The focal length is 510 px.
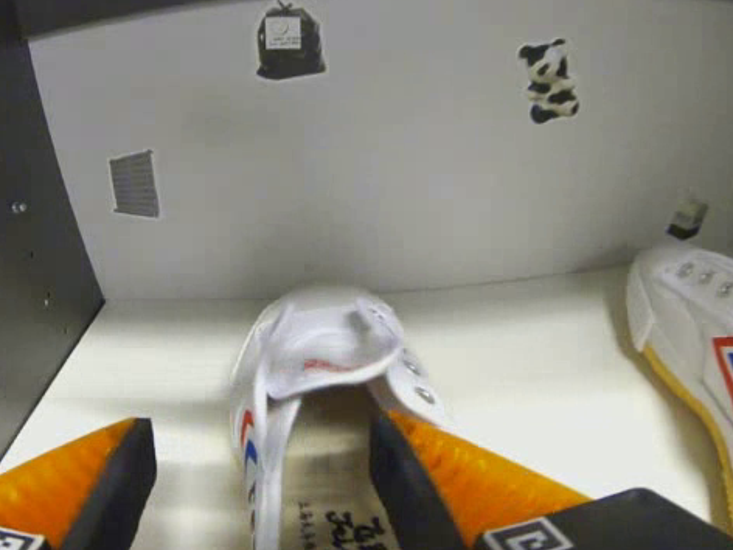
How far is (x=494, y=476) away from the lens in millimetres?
114

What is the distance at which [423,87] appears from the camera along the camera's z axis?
24.0 centimetres

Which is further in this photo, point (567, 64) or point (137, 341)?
point (137, 341)

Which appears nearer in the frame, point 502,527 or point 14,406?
point 502,527

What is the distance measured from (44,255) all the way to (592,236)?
0.342 m

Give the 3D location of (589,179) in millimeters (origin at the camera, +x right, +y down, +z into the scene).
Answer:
(141, -59, 283)

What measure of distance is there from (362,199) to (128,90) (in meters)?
0.148

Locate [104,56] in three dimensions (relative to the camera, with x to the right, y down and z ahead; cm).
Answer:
(-13.4, -12.8, 20.9)

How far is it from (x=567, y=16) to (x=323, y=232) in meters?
0.199

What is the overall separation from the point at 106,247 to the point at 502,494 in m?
0.281

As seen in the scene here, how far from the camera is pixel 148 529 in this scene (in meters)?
0.169

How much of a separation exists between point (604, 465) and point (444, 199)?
0.608 ft

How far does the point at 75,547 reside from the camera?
7.4 centimetres

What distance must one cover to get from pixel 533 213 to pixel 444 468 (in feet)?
0.702

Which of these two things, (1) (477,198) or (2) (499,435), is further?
(1) (477,198)

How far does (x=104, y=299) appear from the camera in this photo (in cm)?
31.4

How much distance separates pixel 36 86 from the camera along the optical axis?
0.704 ft

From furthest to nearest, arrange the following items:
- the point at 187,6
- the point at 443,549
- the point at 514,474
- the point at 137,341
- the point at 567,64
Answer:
the point at 137,341, the point at 567,64, the point at 187,6, the point at 514,474, the point at 443,549

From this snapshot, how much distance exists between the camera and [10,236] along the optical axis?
0.675 feet

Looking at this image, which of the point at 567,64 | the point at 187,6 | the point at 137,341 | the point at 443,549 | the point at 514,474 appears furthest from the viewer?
the point at 137,341

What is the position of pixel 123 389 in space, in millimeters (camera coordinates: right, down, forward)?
(-127, 76, 242)

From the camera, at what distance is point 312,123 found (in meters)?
0.247

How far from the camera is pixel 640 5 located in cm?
21.6
